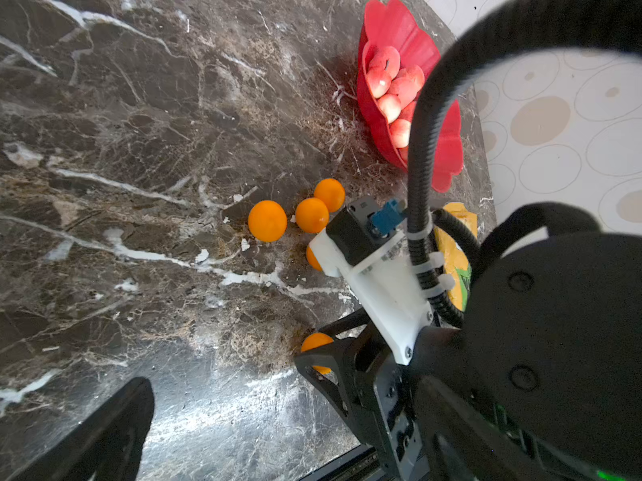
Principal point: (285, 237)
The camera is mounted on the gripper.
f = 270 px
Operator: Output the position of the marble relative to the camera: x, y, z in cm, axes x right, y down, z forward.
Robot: (-12.3, -7.3, 18.5)
